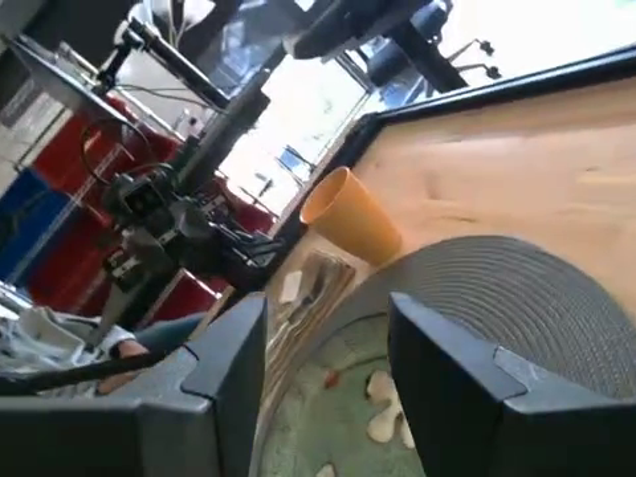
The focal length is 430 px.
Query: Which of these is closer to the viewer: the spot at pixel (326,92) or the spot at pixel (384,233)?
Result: the spot at pixel (384,233)
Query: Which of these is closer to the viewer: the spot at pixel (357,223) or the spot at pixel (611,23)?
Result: the spot at pixel (357,223)
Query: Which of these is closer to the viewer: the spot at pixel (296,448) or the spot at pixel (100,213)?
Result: the spot at pixel (296,448)
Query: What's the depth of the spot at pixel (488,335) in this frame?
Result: 32.5 centimeters
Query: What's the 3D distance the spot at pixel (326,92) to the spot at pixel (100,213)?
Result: 222.9 centimeters
